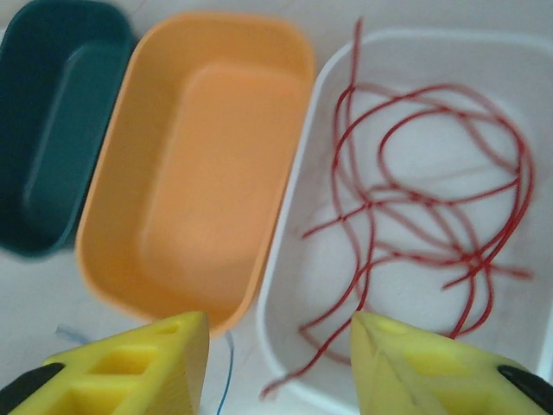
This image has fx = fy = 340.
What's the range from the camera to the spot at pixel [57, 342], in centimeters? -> 35.4 cm
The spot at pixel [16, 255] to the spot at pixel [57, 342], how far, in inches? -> 4.5 in
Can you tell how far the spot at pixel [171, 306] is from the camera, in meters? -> 0.283 m
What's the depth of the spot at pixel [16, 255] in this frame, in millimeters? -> 298 mm
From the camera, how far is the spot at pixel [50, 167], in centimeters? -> 38.3 cm
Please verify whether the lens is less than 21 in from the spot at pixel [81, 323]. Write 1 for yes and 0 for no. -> 1
